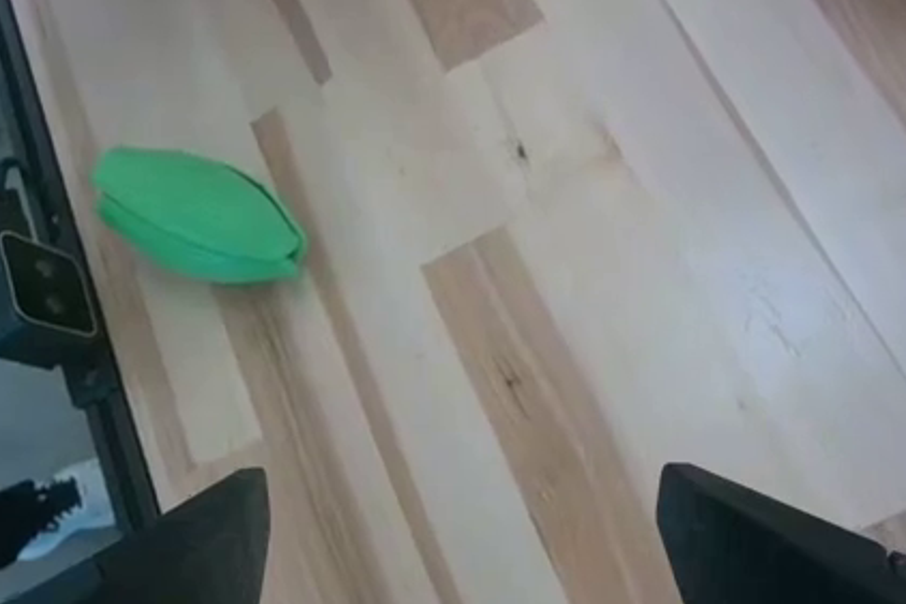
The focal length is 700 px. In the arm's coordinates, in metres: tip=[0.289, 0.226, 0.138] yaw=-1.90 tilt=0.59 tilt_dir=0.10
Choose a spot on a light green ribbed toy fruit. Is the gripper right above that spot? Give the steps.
Light green ribbed toy fruit: pixel (185, 205)
Spot straight below the gripper: (540, 494)
Error right in the image ≈ -0.131 m
Error up in the image ≈ 0.111 m
Image right, in the arm's axes = (cos(yaw), sin(yaw)) = (cos(-1.90), sin(-1.90)) = (-0.323, -0.946)
Image up, in the arm's axes = (-sin(yaw), cos(yaw)) = (0.946, -0.323)
Move = error right · image right + error up · image up = -0.131 · (-0.323, -0.946) + 0.111 · (0.946, -0.323) = (0.147, 0.088) m
Target = tip + move = (0.289, 0.226) + (0.147, 0.088) = (0.436, 0.314) m
Distance to move = √(0.147² + 0.088²) = 0.171 m
Lined up (within 0.02 m)? 0.171 ≥ 0.02, so no
